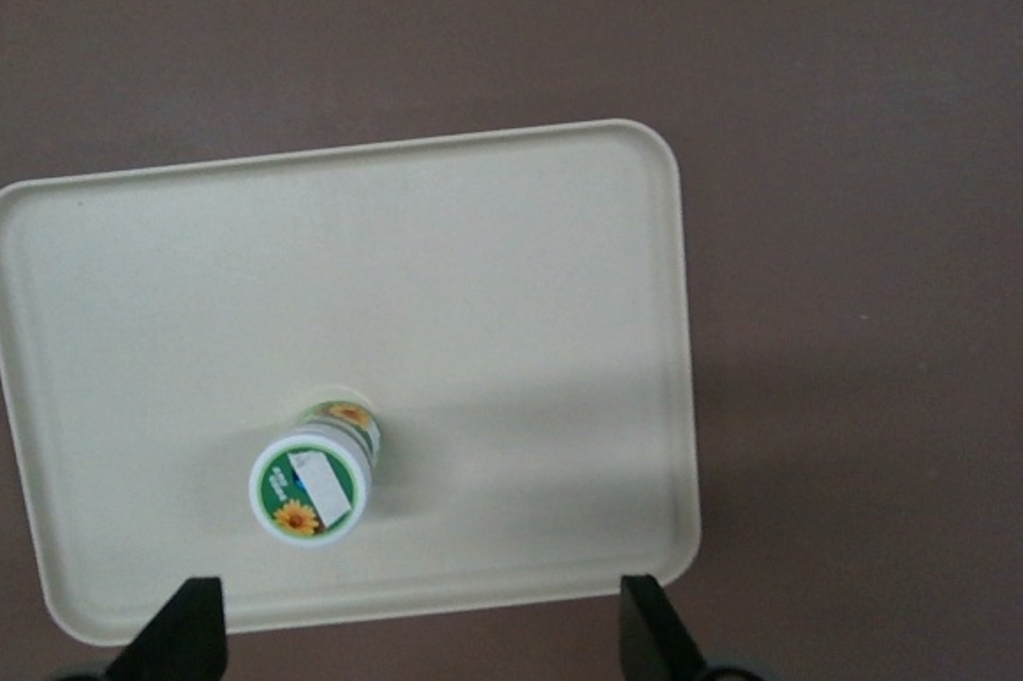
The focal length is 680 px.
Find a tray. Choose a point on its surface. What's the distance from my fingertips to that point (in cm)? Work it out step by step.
Where the fingertips would meet: at (425, 580), depth ≈ 15.5 cm
Tray: at (479, 296), depth ≈ 38.1 cm
Ahead = object depth - fingertip depth = 38.1 - 15.5 = 22.6 cm
Right of the fingertips ≈ 1.6 cm
Down from the fingertips ≈ -8.2 cm
Distance = sqrt(ahead^2 + right^2 + down^2) = sqrt(22.6^2 + 1.6^2 + (-8.2)^2) = 24.1 cm
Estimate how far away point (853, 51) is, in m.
0.370
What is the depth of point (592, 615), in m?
0.409
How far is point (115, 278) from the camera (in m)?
0.375
